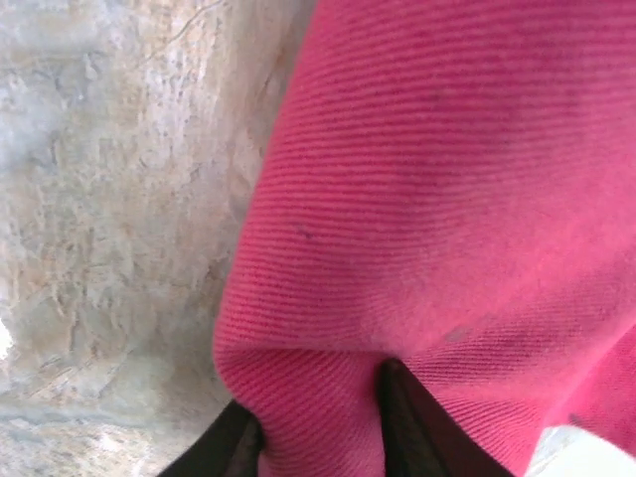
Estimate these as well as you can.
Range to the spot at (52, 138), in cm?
About 6.2 cm
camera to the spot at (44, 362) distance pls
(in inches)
About 3.0 in
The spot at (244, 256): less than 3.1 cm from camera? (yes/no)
No
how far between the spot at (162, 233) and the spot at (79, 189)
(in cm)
About 1.6 cm
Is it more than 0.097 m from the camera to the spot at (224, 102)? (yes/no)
No
